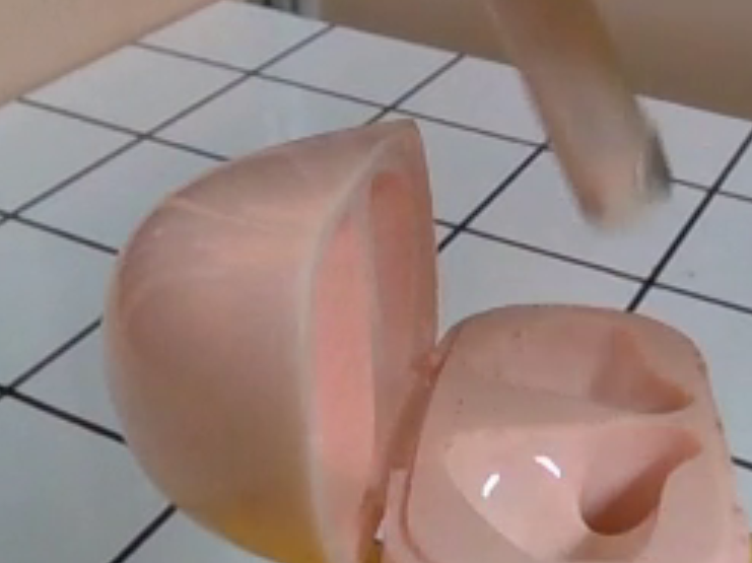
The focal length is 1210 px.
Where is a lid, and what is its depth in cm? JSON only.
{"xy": [269, 318], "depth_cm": 6.7}
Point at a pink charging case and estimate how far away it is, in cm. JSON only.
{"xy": [534, 464], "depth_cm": 7.3}
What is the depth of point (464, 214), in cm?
61.4
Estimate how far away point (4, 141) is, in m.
0.67
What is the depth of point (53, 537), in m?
0.41
